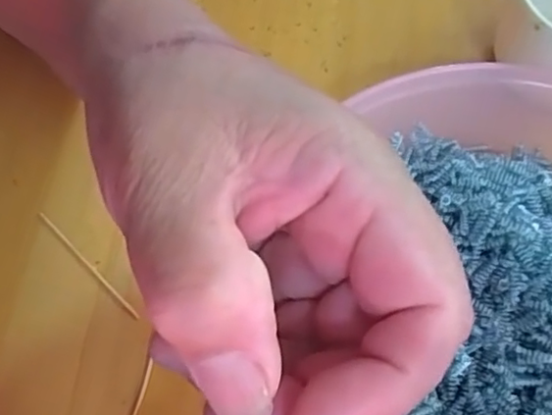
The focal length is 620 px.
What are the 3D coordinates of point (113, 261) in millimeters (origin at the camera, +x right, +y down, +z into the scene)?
(-64, 21, 242)

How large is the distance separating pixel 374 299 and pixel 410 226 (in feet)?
0.055

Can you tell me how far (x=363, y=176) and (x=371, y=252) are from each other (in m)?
0.016

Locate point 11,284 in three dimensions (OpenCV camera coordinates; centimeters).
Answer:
(-10.8, 3.1, 24.7)

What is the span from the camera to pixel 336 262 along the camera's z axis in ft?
0.440

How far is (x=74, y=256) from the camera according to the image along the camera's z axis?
0.806ft

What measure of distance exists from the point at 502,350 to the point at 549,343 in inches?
0.57

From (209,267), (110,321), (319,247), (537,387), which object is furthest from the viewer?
(110,321)

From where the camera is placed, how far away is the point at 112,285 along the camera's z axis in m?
0.238

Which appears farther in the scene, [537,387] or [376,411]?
[537,387]

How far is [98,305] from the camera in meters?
0.238

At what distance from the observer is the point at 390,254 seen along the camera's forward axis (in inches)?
4.83

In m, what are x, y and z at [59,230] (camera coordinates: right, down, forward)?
(-0.089, 0.009, 0.251)

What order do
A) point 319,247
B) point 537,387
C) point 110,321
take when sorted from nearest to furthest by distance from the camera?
point 319,247 < point 537,387 < point 110,321

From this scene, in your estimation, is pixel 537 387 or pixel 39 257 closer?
pixel 537 387

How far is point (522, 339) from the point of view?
0.667 feet

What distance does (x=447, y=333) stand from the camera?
0.387 feet

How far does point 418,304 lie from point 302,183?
0.111 feet

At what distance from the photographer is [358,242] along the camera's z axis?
4.99 inches

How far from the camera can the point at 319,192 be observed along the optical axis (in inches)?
5.09

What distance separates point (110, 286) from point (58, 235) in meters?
0.034
